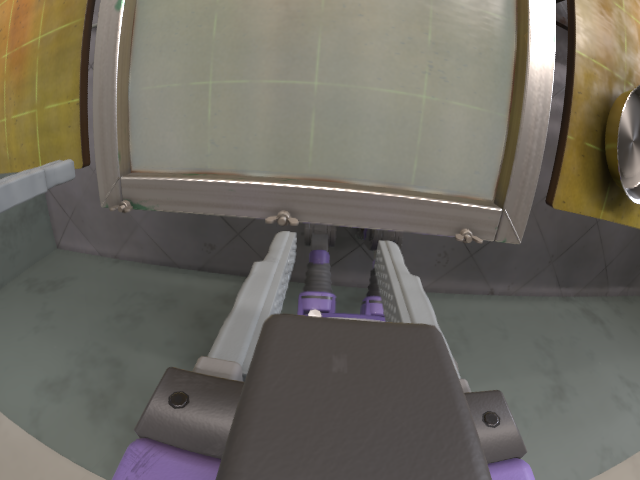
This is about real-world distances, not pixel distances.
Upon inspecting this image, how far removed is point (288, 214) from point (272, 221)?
0.054ft

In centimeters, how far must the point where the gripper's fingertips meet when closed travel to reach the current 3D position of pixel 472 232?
17.1

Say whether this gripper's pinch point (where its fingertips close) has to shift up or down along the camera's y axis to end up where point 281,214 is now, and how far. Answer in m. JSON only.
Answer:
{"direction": "up", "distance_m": 0.028}

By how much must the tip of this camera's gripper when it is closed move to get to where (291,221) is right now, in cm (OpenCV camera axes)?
(-3.3, -2.1, 8.7)

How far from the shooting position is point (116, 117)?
9.33 inches

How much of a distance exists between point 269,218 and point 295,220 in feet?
0.074

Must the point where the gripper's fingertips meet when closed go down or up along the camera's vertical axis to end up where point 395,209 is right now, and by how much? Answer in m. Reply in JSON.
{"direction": "up", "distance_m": 0.033}

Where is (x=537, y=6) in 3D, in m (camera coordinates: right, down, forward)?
(0.205, -0.221, 0.171)

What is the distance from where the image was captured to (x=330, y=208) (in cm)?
26.5

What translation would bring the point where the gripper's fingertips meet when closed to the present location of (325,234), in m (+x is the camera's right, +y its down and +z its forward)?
(0.007, -0.021, 0.709)

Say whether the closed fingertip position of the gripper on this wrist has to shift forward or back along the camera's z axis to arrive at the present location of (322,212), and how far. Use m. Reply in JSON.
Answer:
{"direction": "forward", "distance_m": 0.099}

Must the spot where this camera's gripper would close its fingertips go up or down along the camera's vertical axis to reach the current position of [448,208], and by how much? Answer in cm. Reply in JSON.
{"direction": "up", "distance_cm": 3.4}

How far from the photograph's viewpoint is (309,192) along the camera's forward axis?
260 mm

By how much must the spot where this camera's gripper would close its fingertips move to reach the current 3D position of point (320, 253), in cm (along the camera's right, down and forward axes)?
(-0.8, 3.2, 67.9)

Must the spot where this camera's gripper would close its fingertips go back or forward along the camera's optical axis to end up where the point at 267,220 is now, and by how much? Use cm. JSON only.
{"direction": "forward", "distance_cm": 8.5}

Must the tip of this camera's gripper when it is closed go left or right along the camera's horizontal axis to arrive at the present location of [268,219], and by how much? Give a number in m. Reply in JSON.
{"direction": "left", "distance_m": 0.053}

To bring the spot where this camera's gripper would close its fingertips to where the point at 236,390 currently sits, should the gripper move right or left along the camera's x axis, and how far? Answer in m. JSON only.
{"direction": "left", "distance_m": 0.027}

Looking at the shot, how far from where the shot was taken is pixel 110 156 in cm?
25.2

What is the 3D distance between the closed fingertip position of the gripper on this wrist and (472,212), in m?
0.165
